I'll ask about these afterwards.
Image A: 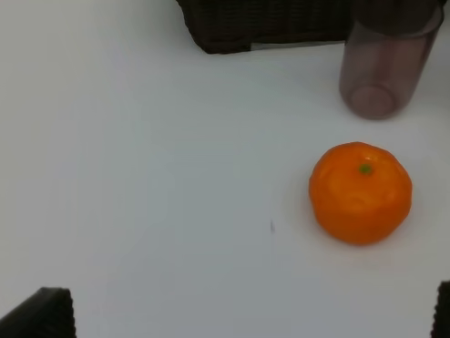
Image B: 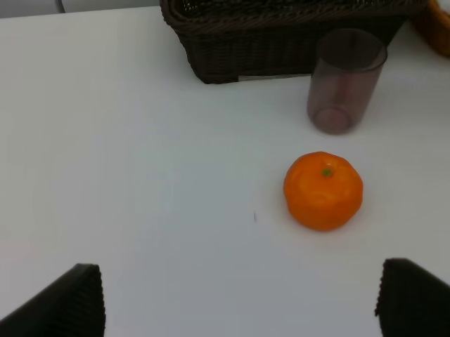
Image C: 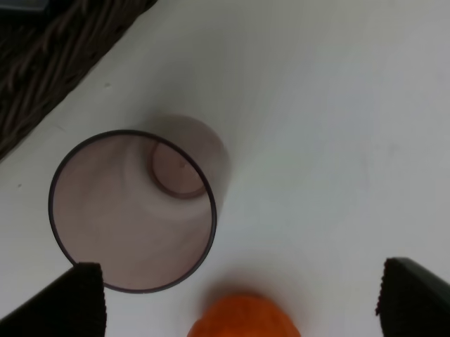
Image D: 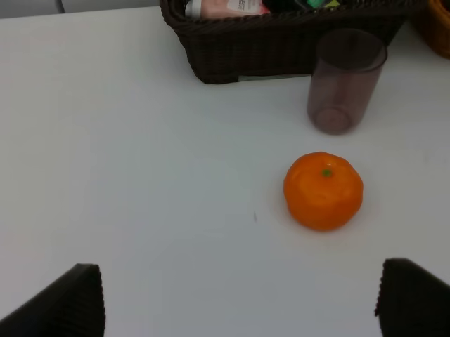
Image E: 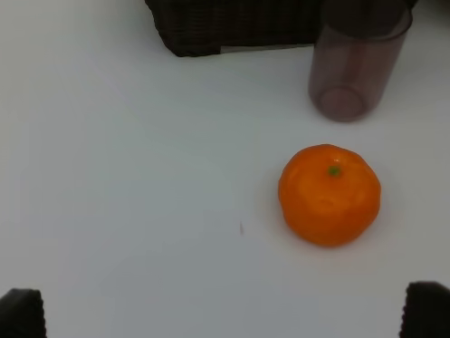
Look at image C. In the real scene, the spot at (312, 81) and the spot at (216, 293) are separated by 7 in, point to point.
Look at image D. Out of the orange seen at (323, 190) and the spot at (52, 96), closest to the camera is the orange seen at (323, 190).
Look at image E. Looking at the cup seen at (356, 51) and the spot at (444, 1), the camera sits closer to the cup seen at (356, 51).
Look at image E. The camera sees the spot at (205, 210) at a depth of 18 in.
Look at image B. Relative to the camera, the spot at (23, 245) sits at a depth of 17 in.
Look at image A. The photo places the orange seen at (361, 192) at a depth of 15 in.
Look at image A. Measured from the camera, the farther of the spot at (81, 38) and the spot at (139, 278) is the spot at (81, 38).
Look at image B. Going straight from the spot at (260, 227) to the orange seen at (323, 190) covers 3 in.
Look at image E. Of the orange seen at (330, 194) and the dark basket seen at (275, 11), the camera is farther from the dark basket.
